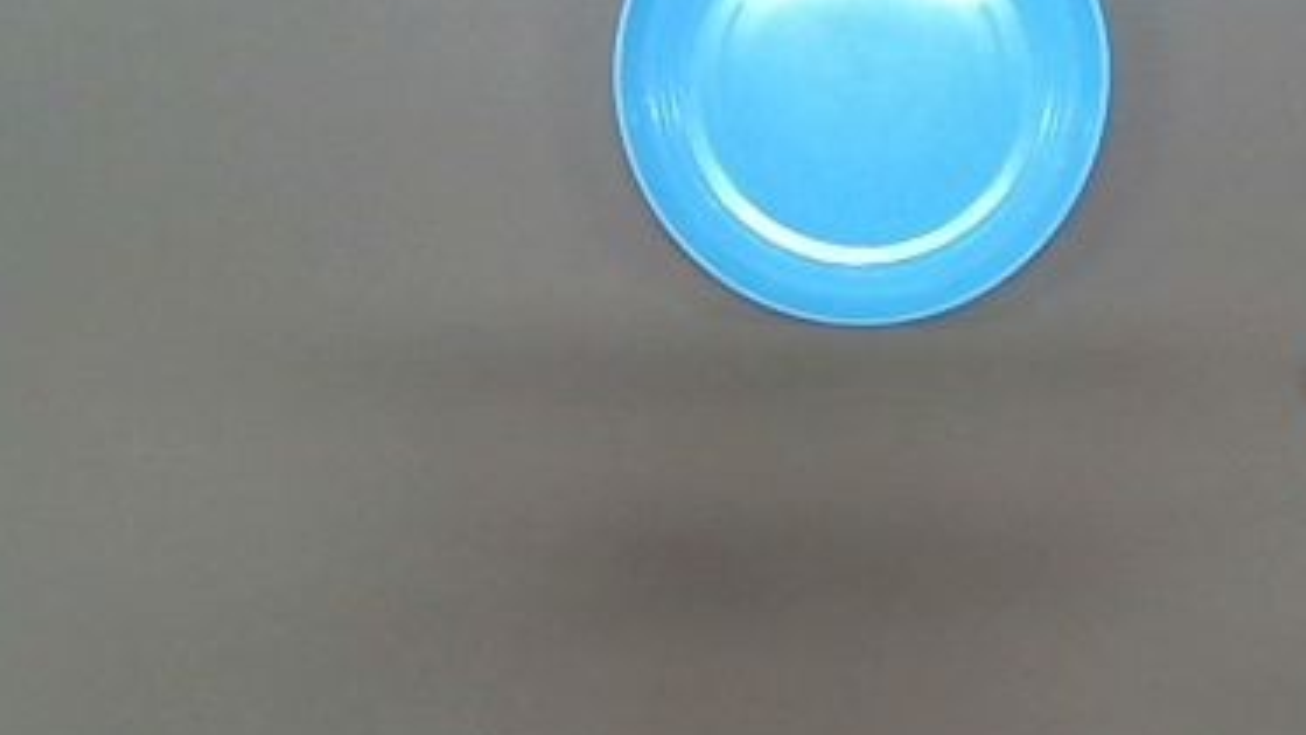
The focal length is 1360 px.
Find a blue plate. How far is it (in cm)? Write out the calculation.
Pixel: (859, 36)
Edge pixels: (614, 75), (1108, 75)
Size in pixels = 1108 - 614 = 494 px
Actual size: about 19.9 cm
Depth = focal length * actual size / size in pixels = 1360 * 19.9 / 494 = 54.8 cm
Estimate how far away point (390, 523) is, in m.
0.606
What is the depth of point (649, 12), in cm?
54.3
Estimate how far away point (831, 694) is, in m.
0.624
